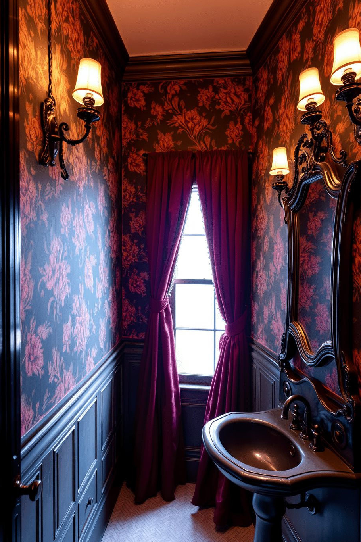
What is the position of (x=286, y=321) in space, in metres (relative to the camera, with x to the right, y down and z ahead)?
(0.58, 0.28, 1.72)

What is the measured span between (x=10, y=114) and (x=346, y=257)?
120cm

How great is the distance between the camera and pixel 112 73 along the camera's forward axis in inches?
89.8

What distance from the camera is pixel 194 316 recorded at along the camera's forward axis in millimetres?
2614

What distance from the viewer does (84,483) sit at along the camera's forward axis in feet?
5.47

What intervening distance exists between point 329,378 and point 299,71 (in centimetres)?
154

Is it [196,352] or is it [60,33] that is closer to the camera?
[60,33]

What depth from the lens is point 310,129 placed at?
1.28 m

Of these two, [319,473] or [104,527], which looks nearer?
[319,473]

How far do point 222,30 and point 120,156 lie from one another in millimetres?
1101

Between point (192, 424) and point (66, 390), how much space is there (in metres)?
1.38

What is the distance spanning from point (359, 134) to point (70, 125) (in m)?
1.24

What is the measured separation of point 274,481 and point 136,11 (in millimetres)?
2551

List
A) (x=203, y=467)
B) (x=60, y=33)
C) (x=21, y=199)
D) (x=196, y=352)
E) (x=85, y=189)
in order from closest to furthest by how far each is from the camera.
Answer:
(x=21, y=199)
(x=60, y=33)
(x=85, y=189)
(x=203, y=467)
(x=196, y=352)

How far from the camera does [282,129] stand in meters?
1.87

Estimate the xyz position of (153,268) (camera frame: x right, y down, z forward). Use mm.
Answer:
(-211, -15, 2443)

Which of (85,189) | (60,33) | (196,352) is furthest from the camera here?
(196,352)

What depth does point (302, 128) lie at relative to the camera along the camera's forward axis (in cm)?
162

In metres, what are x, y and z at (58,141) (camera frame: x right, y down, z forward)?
(-0.50, -0.53, 1.31)

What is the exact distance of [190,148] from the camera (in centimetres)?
246

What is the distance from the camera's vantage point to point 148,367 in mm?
2411

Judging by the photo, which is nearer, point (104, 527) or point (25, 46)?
point (25, 46)

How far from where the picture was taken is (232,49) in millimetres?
2328
